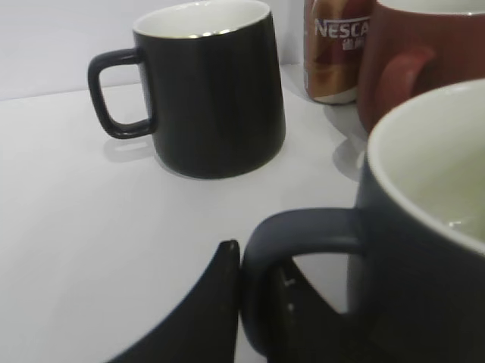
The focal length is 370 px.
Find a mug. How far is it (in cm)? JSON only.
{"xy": [206, 54], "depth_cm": 18.8}
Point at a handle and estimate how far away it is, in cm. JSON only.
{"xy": [125, 57], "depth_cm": 21.1}
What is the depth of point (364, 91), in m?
0.229
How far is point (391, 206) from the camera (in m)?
0.074
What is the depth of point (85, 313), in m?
0.154
